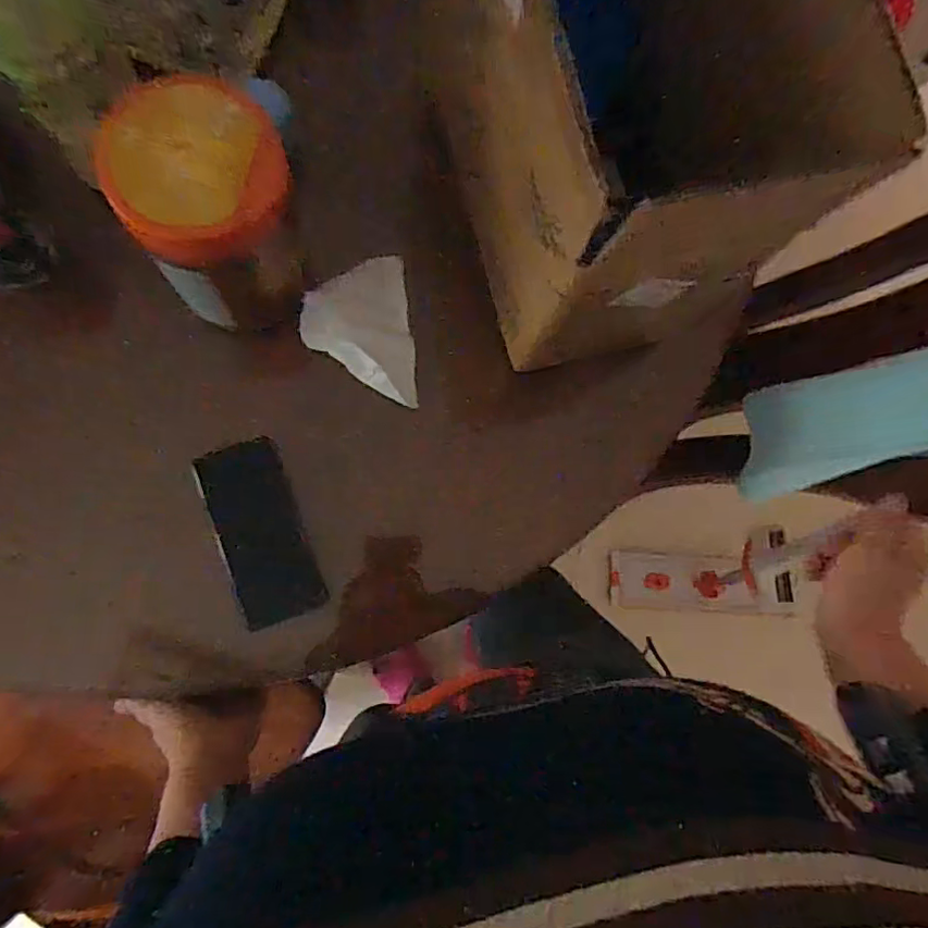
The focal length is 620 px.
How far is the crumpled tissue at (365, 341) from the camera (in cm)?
59.9
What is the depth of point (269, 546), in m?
0.575
